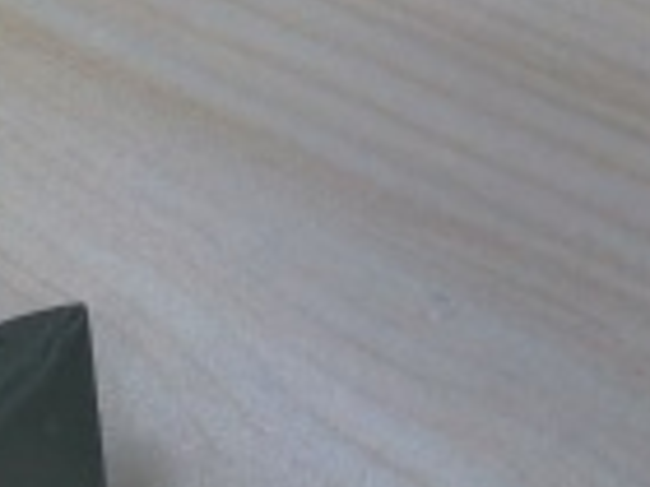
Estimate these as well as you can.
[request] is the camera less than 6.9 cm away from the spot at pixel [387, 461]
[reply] No.
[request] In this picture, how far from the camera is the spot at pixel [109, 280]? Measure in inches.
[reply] 4.6
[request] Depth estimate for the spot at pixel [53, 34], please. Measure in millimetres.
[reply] 139
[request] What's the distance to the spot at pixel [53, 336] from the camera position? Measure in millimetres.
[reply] 80
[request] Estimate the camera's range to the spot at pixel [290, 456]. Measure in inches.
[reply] 4.1
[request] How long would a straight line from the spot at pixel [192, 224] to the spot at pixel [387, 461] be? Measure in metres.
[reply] 0.037
